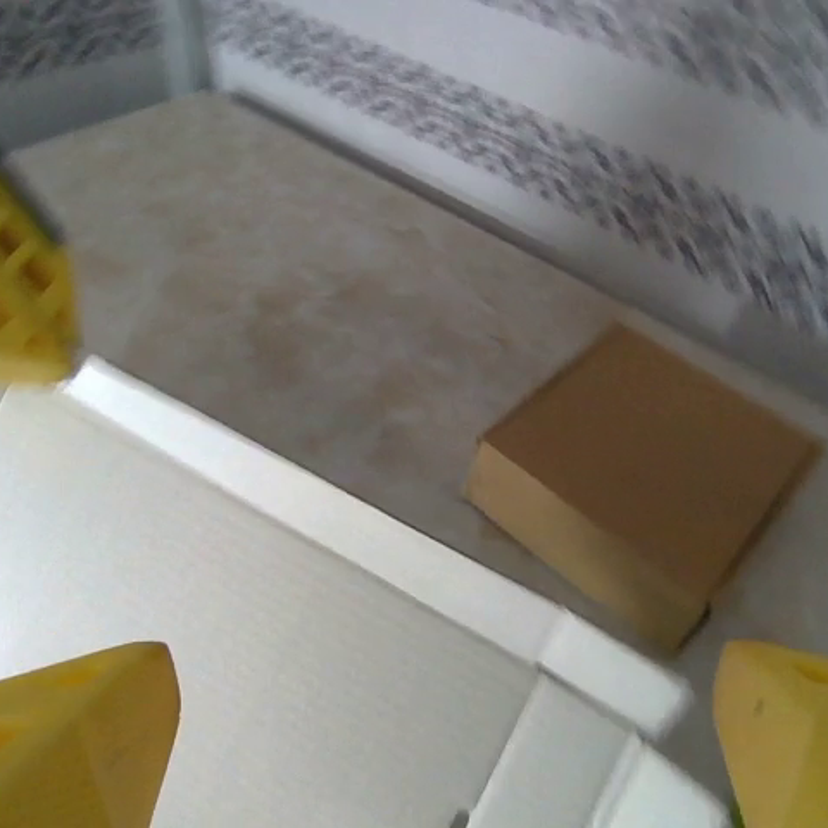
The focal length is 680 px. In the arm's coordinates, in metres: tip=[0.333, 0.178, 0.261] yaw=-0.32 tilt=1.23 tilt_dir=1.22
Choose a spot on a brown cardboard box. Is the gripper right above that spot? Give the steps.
Brown cardboard box: at (633, 473)
Where the gripper would land: below the picture
Offset right in the picture ≈ 0.126 m
Offset up in the picture ≈ 0.203 m
Picture right, in the arm's axes = (cos(yaw), sin(yaw)) = (cos(-0.32), sin(-0.32)) = (0.949, -0.315)
Picture up, in the arm's axes = (-sin(yaw), cos(yaw)) = (0.315, 0.949)
Move = offset right × picture right + offset up × picture up = 0.126 × (0.949, -0.315) + 0.203 × (0.315, 0.949) = (0.184, 0.153) m
Goal = tip + move = (0.333, 0.178) + (0.184, 0.153) = (0.517, 0.331) m
Length of the move = √(0.184² + 0.153²) = 0.239 m
Lined up (within 0.02 m)? 0.239 ≥ 0.02, so no
